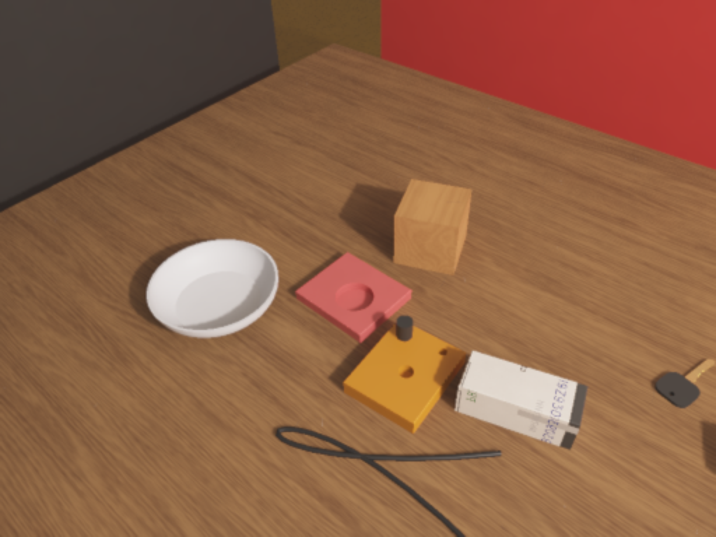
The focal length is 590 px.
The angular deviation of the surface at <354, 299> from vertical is 90 deg.
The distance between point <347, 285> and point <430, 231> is 8.4 centimeters.
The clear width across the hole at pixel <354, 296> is 3.3 centimeters.
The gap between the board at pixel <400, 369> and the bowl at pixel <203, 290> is 9.0 centimeters.
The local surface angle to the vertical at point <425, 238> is 0 deg.
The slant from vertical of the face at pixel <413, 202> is 90 deg.
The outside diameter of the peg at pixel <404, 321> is 1.3 centimeters.
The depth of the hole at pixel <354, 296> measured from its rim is 0.8 centimeters.
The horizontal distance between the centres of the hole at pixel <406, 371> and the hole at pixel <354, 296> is 8.9 centimeters.
